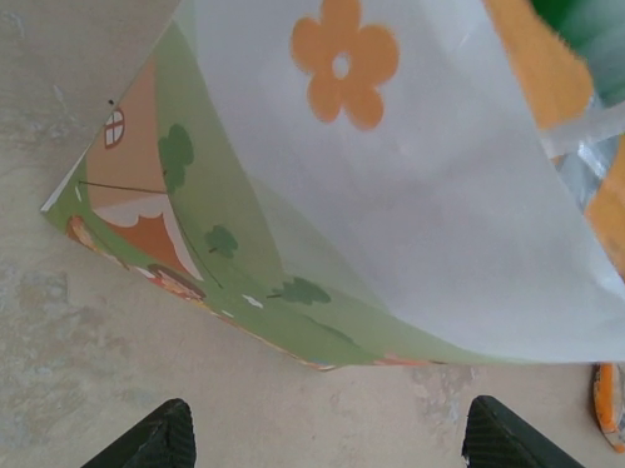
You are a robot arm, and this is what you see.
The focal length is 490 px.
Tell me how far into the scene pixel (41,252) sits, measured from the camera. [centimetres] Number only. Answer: 27.2
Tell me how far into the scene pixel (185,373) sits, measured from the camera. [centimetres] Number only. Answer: 29.6
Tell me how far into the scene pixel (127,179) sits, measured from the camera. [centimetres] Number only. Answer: 18.3
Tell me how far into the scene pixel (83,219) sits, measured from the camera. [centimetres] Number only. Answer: 24.0
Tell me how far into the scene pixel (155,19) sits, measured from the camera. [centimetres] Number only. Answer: 35.1
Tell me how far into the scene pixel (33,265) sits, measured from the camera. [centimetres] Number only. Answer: 26.8
